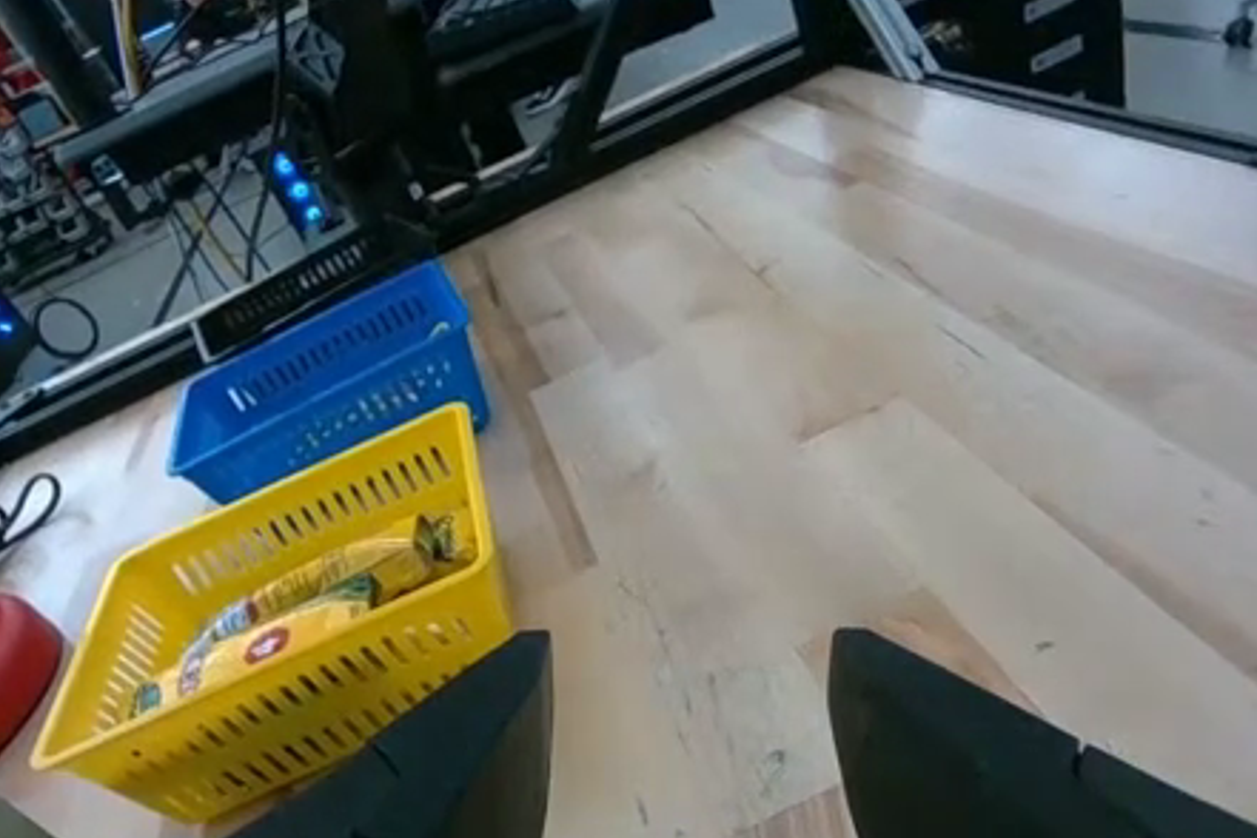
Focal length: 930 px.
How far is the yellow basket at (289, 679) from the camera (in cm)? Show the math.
Real size ≈ 15.4 cm
Edges: (32, 754), (495, 534)
Size in pixels = √((495 − 32)² + (754 − 534)²) = 513 px
Distance from the camera = focal length × real size ÷ size in pixels = 930 × 15.4 ÷ 513 = 27.9 cm
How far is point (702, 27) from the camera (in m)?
1.000
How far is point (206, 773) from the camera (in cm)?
29.5
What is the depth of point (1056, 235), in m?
0.405
